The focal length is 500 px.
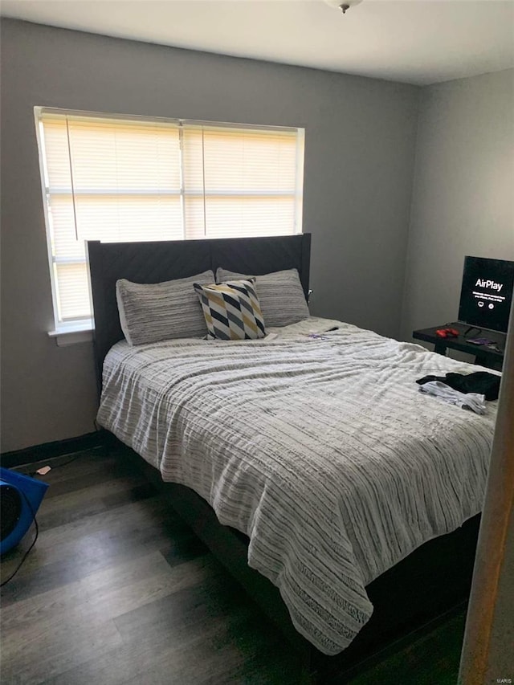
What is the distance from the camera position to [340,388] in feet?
7.16

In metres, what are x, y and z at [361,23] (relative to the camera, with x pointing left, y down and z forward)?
(-0.54, -1.64, 2.55)

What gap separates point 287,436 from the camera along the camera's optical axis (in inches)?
68.3

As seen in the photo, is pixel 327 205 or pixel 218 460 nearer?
pixel 218 460

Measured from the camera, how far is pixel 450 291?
4070mm

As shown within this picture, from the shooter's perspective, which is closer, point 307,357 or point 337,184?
point 307,357

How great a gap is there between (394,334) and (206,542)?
3.01 m

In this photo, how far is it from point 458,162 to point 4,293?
3360 mm

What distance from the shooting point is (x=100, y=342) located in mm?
2953

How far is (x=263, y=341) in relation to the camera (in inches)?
115

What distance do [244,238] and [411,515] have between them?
7.41ft

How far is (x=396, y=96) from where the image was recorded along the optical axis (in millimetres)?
3910

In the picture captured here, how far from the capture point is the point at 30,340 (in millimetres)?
2834

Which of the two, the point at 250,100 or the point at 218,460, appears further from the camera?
the point at 250,100

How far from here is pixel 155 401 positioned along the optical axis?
2264mm

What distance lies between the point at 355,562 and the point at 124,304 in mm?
1963

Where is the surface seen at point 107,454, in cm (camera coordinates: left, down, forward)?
(93, 69, 307)

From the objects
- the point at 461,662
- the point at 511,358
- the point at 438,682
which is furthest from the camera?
the point at 438,682

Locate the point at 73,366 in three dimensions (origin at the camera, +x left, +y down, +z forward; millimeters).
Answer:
(1104, 145, 2986)

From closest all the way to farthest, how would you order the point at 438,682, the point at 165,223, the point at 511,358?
1. the point at 511,358
2. the point at 438,682
3. the point at 165,223

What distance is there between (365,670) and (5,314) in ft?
7.87

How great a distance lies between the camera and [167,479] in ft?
6.98

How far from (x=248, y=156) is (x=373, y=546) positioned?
2.76m
